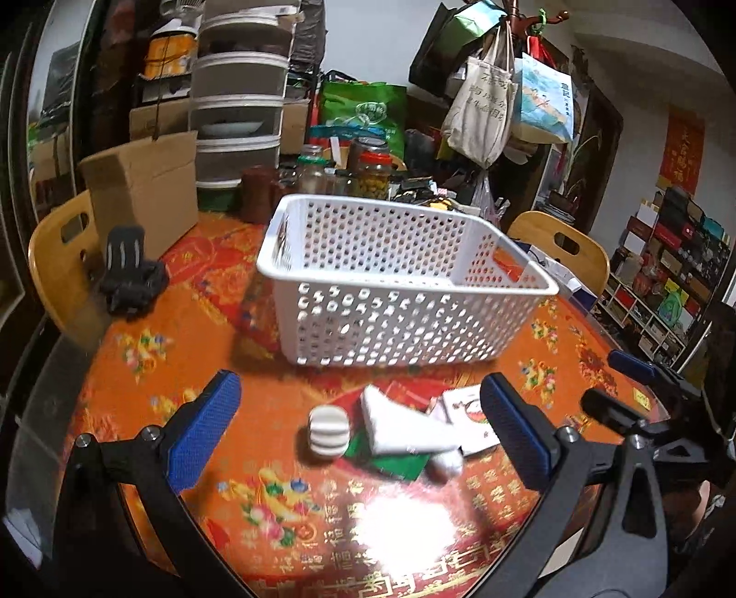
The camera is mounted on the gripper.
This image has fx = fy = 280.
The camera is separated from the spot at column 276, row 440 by 0.216 meters.
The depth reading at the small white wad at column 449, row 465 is 0.191 meters.
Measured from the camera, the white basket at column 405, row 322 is 0.242 meters away.
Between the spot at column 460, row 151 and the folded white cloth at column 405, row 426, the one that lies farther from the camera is the spot at column 460, row 151.
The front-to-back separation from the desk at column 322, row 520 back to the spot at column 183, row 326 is 0.136 meters.
